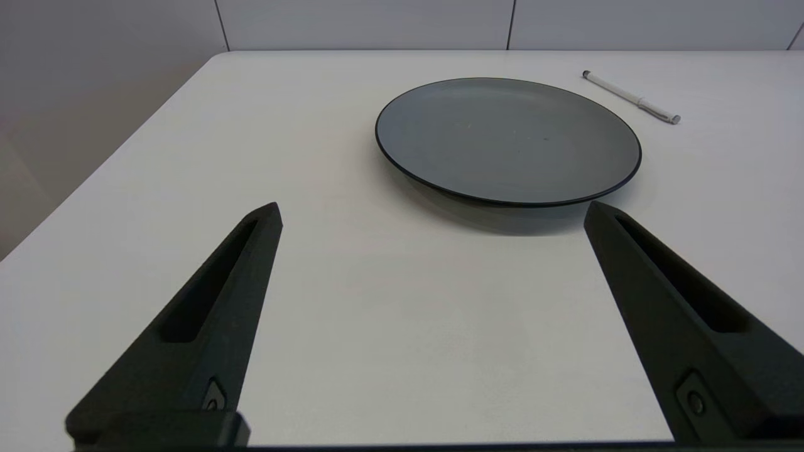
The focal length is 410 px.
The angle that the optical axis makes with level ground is 41 degrees.
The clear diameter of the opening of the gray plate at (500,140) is 8 in.
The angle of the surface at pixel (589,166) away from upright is 76 degrees.
